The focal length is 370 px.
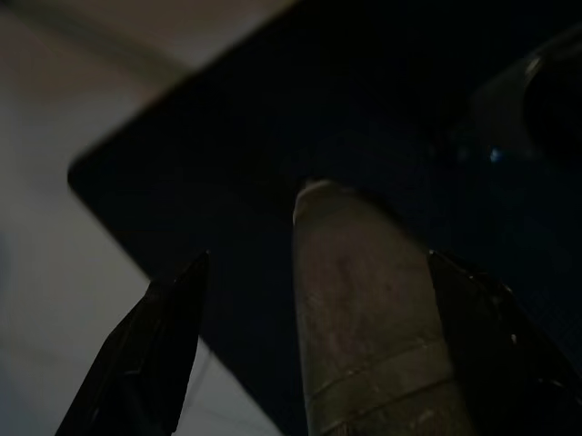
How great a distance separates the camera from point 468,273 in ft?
0.29

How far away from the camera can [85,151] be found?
523mm

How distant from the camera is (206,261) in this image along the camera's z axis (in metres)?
0.11

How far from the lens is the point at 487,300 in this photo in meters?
0.08

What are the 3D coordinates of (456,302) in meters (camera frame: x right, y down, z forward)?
(0.041, 0.021, 0.092)

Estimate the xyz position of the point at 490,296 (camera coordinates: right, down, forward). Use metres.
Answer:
(0.043, 0.017, 0.079)

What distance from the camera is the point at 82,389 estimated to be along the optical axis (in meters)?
0.07

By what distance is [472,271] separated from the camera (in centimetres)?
8.9

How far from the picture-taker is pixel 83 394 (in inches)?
2.58

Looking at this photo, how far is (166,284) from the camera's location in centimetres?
9.8

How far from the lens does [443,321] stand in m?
0.10

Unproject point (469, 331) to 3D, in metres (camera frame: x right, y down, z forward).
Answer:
(0.041, 0.026, 0.085)
